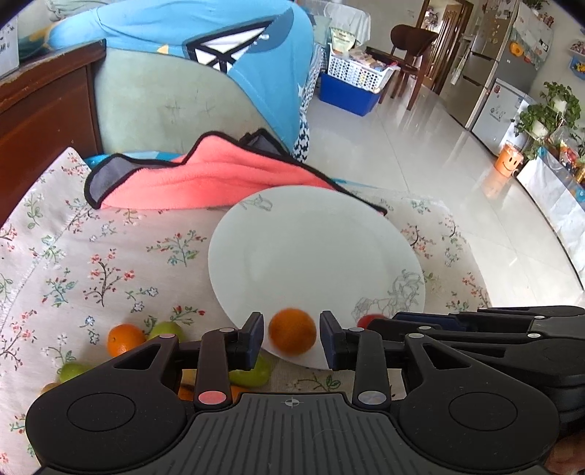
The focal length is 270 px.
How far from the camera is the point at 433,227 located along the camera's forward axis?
13.50 inches

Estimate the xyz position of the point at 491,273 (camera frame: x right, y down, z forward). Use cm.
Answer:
(74.5, 7.8, 83.2)

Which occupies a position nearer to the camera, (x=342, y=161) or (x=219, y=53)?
(x=219, y=53)

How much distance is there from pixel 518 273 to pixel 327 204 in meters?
1.110

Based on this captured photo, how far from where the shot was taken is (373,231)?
0.289 meters

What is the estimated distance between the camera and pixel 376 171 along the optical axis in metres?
1.079

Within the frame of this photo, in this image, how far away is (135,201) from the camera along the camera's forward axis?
253 millimetres

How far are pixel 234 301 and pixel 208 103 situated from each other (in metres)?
0.261

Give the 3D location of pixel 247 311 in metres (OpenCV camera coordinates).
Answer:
(-0.034, 0.044, 0.200)

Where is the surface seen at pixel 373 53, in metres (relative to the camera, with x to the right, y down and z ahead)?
(0.663, -1.656, 1.747)

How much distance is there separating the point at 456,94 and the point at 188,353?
3491mm

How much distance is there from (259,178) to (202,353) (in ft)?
0.791

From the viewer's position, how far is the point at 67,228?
0.227 m

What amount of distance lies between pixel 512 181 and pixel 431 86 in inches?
105.33

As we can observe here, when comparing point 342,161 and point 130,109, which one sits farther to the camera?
point 342,161

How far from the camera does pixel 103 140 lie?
1.107ft

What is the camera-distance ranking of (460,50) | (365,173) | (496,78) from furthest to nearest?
(460,50) > (496,78) > (365,173)

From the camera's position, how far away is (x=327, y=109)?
4.872ft

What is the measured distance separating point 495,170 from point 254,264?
7.480 feet

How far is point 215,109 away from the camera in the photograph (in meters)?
0.311

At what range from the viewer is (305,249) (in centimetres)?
26.1

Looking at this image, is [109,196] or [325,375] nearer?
[325,375]

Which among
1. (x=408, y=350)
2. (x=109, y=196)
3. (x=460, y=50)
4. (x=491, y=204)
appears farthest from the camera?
(x=460, y=50)
